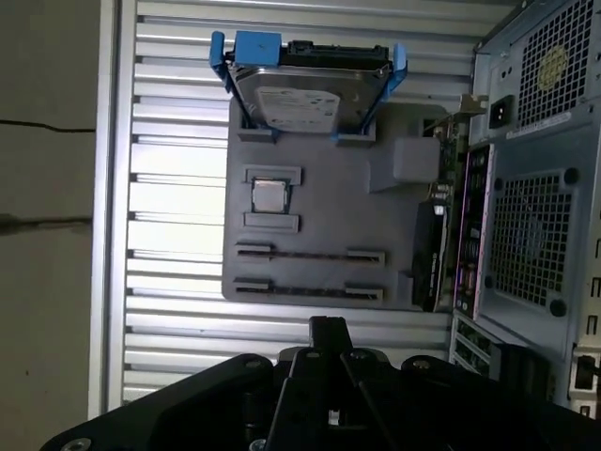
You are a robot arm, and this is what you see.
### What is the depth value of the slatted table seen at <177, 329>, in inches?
15.2 inches

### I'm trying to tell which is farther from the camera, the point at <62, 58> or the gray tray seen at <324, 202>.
the point at <62, 58>

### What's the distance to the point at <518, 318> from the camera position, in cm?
26.7 centimetres

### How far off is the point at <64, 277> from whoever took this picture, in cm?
120.3 centimetres

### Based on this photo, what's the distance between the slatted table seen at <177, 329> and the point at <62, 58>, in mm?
1197 millimetres

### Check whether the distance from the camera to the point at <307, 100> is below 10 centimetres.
nope

